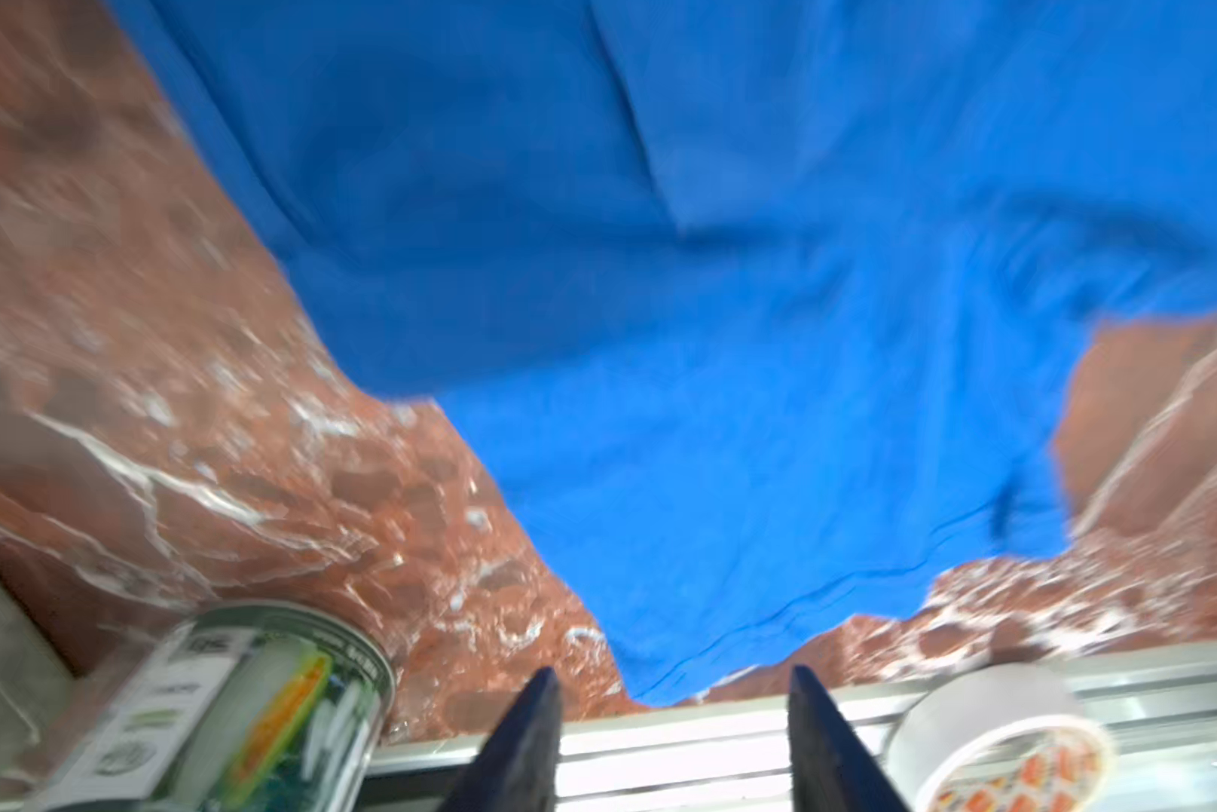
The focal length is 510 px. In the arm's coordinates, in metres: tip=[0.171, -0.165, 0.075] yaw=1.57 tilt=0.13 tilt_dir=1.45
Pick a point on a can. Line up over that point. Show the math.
Can: at (219, 765)
Going straight down, the gripper lands at: (637, 471)
Gap right in the image ≈ -0.109 m
Gap up in the image ≈ -0.045 m
Image right, in the arm's axes = (cos(yaw), sin(yaw)) = (cos(1.57), sin(1.57)) = (0.001, 1.000)
Image up, in the arm's axes = (-sin(yaw), cos(yaw)) = (-1.000, 0.001)
Move = gap right × image right + gap up × image up = -0.109 × (0.001, 1.000) + (-0.045) × (-1.000, 0.001) = (0.045, -0.109) m
Goal = tip + move = (0.171, -0.165) + (0.045, -0.109) = (0.216, -0.274) m
Distance to move = √(0.045² + (-0.109)²) = 0.118 m
Already lined up (within 0.02 m)? 0.118 ≥ 0.02, so no
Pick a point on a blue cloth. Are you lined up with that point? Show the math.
Blue cloth: at (737, 222)
Going straight down, the gripper lands at: (637, 471)
Gap right in the image ≈ 0.027 m
Gap up in the image ≈ 0.068 m
Image right, in the arm's axes = (cos(yaw), sin(yaw)) = (cos(1.57), sin(1.57)) = (0.001, 1.000)
Image up, in the arm's axes = (-sin(yaw), cos(yaw)) = (-1.000, 0.001)
Move = gap right × image right + gap up × image up = 0.027 × (0.001, 1.000) + 0.068 × (-1.000, 0.001) = (-0.068, 0.027) m
Goal = tip + move = (0.171, -0.165) + (-0.068, 0.027) = (0.103, -0.138) m
Distance to move = √((-0.068)² + 0.027²) = 0.073 m
Lined up (within 0.02 m)? 0.073 ≥ 0.02, so no
